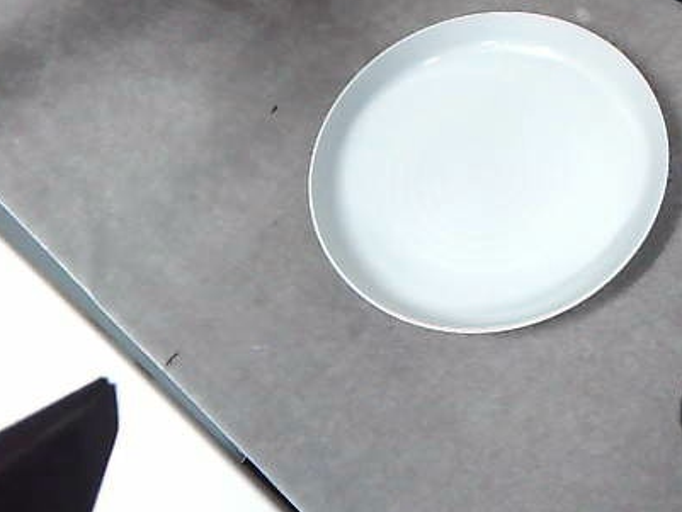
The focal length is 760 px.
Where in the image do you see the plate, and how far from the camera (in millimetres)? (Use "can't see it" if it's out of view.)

(x=488, y=170), 400 mm

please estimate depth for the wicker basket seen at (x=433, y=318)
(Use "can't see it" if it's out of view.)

can't see it

